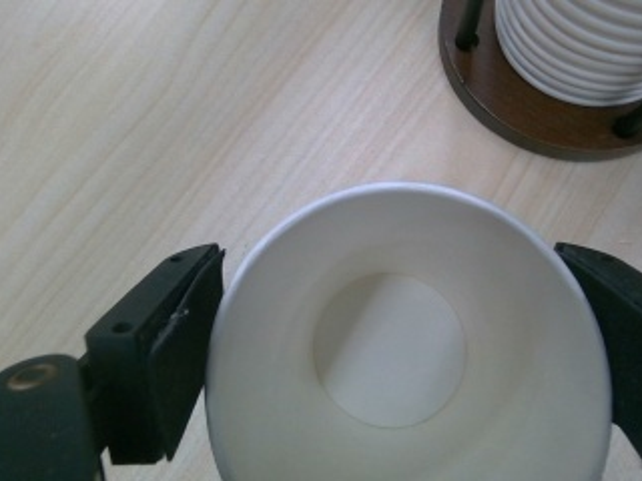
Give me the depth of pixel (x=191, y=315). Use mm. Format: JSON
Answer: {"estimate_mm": 77}
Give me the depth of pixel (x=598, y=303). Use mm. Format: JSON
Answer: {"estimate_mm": 73}
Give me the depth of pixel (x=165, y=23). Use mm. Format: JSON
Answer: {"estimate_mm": 186}
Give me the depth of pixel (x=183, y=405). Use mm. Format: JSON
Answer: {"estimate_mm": 74}
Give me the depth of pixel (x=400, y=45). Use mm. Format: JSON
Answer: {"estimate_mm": 173}
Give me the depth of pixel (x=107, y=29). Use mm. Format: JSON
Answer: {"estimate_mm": 189}
